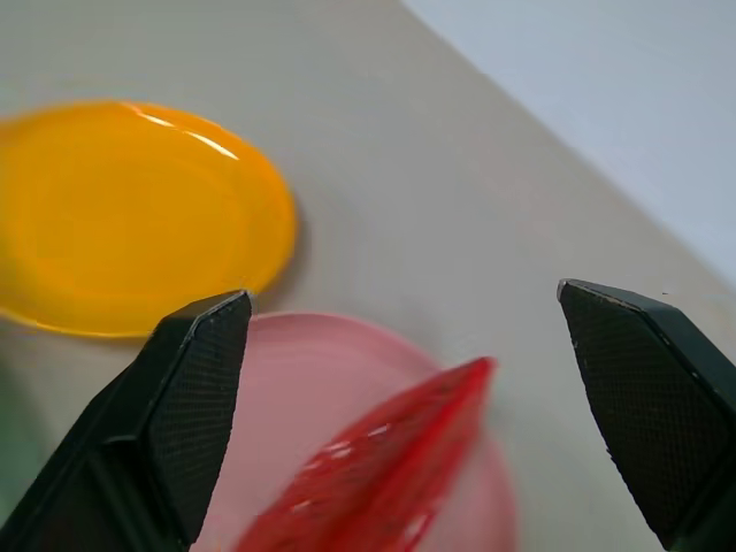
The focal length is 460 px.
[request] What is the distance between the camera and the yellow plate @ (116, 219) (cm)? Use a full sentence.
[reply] The depth of the yellow plate @ (116, 219) is 30.0 centimetres.
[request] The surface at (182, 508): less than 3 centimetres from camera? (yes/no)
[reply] no
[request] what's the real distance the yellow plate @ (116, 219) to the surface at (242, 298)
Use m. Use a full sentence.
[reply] The direct distance between the yellow plate @ (116, 219) and the surface at (242, 298) works out to 0.249 metres.
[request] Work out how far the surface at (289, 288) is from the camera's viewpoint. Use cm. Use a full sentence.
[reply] Along the camera's viewing axis, the surface at (289, 288) is 29.4 centimetres out.
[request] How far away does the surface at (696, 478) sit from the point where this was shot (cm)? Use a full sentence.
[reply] Measured from the camera, the surface at (696, 478) is 6.2 centimetres away.
